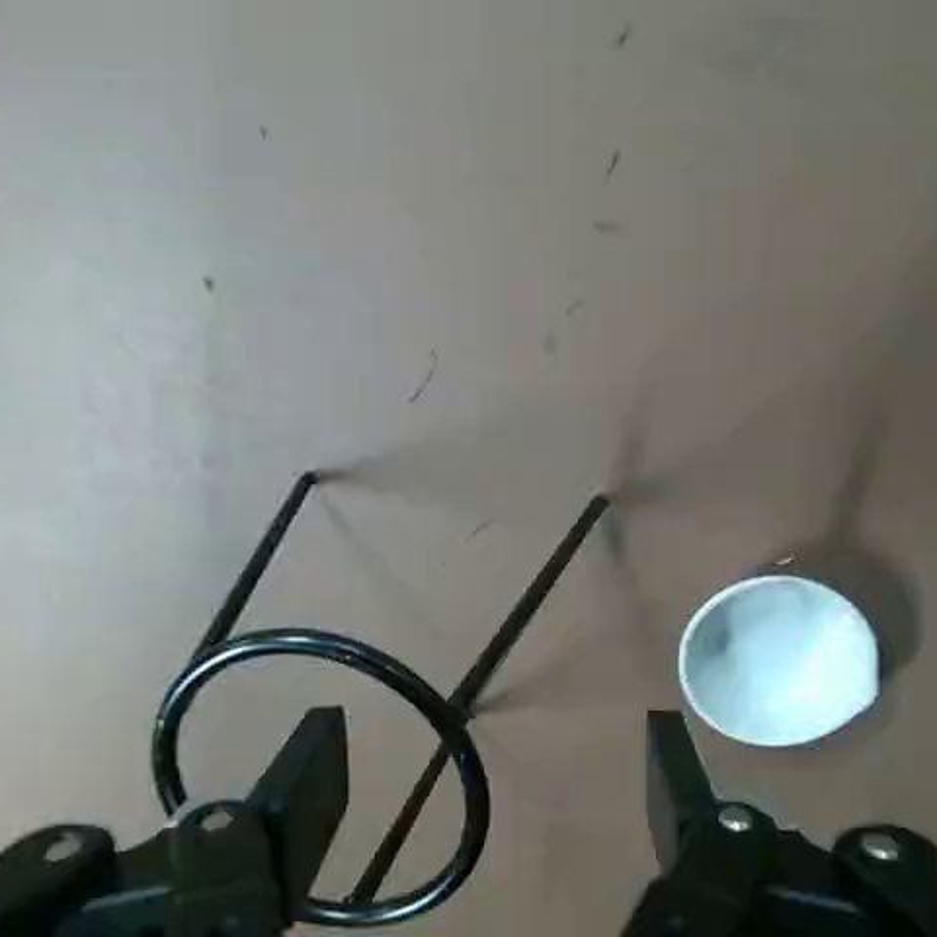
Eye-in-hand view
Does aligning the hand with the tripod at (x=334, y=752) involve moving right? No.
Side offset from my fingertips to the crucible at (x=781, y=658) in centimeters? 9.5 right
How much farther forward along the approach axis is the crucible at (x=781, y=658) than the fingertips in centimeters? Number only. 11.4
